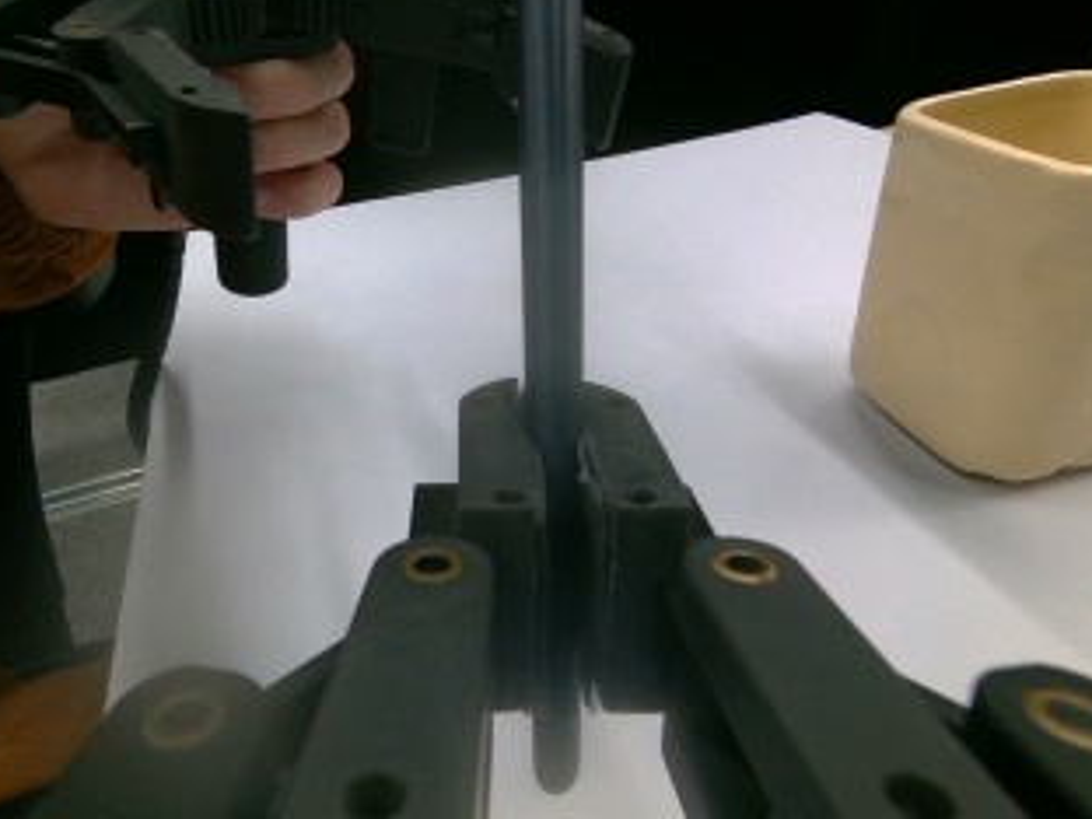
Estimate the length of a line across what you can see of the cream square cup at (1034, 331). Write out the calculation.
True span ≈ 13.4 cm
Opposite edges: (1034, 78), (1034, 477)
Apparent span = 477 - 78 = 399 px
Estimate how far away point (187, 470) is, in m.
0.31
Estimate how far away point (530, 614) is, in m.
0.08
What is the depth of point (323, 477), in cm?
29.8
